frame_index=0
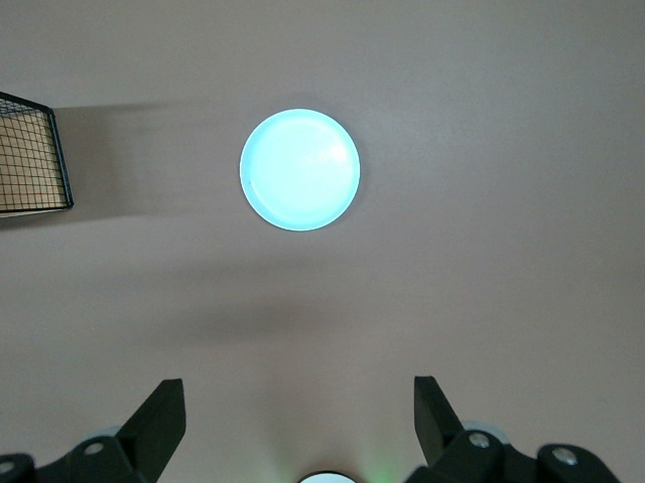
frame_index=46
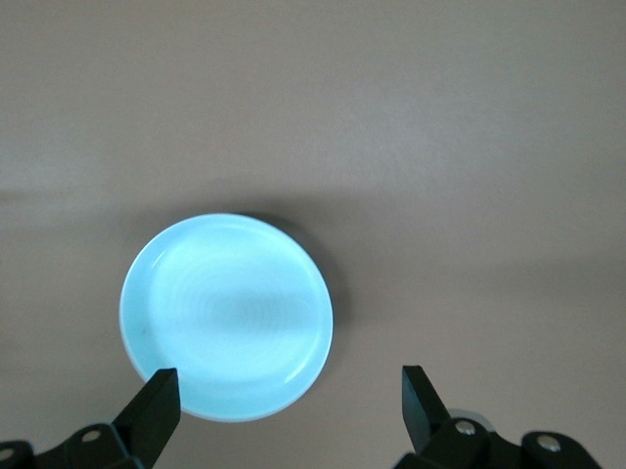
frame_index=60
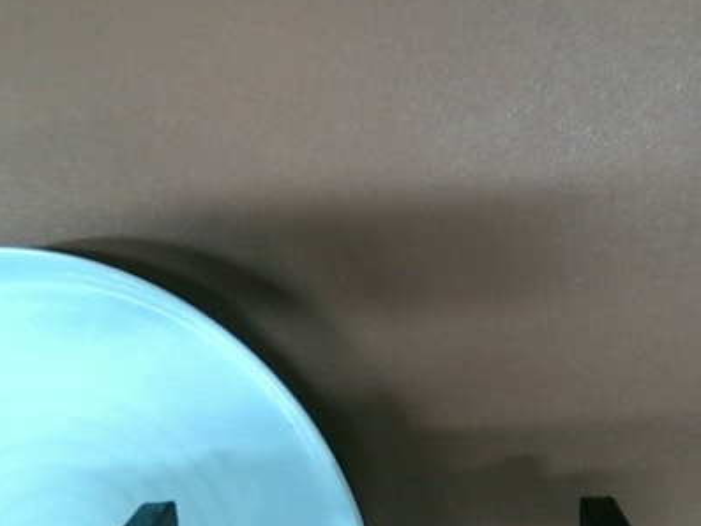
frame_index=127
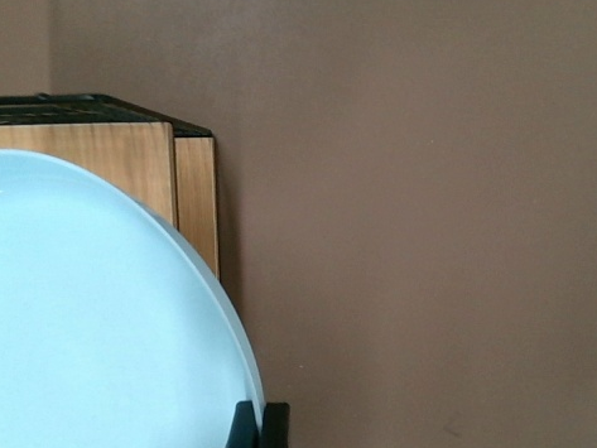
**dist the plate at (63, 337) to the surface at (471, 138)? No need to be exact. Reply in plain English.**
Straight line: 16 inches.

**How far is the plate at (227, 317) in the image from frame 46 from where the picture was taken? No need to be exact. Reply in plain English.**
Maybe 13 inches.

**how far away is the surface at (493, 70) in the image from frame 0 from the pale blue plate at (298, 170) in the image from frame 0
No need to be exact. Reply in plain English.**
About 13 inches, straight-line.

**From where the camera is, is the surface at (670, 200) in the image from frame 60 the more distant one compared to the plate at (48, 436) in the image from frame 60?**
no

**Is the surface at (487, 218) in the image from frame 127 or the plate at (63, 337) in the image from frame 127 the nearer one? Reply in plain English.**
The nearer one is the plate at (63, 337) in the image from frame 127.

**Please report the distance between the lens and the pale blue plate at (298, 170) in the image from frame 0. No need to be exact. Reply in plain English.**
24 inches, roughly.

